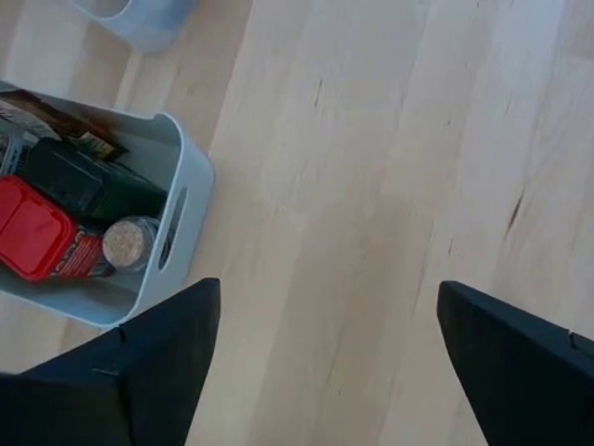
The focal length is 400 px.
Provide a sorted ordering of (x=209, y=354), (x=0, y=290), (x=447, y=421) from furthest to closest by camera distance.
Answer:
1. (x=447, y=421)
2. (x=0, y=290)
3. (x=209, y=354)

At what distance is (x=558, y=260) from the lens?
28.7cm

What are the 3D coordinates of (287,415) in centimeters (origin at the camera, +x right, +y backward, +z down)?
(-0.7, -30.1, 14.6)

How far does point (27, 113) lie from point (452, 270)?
1.007 feet

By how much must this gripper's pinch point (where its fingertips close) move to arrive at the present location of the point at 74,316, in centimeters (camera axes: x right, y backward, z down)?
(-14.5, -13.3, 3.7)

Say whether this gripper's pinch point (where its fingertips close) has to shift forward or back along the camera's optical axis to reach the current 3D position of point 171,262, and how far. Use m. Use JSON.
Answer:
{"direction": "forward", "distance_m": 0.166}

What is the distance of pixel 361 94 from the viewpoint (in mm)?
314

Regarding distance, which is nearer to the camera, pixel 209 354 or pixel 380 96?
pixel 209 354

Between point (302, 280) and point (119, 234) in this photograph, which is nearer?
point (119, 234)

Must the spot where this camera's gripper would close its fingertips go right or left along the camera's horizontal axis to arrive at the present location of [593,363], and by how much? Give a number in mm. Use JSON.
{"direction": "right", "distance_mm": 38}

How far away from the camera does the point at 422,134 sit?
0.306 m

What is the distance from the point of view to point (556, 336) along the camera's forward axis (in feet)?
0.239

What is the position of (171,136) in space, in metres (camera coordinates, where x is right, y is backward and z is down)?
(-0.096, -0.304, -0.065)

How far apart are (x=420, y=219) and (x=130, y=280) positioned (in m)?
0.231

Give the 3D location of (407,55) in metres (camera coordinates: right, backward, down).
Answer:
(0.086, -0.312, -0.130)

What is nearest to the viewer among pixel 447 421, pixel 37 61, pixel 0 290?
pixel 0 290

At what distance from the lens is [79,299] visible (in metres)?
0.270

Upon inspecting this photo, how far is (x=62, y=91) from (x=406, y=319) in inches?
13.65

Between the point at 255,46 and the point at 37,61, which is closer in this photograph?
the point at 255,46

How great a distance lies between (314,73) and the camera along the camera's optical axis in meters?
0.321

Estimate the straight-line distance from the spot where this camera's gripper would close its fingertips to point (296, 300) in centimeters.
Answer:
20.2

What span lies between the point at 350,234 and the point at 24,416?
276 millimetres

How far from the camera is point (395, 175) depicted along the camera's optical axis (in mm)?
306

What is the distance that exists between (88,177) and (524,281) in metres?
0.304

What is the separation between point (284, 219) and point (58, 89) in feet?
0.765

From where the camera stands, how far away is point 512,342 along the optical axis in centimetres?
7.5

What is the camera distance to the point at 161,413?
2.81 inches
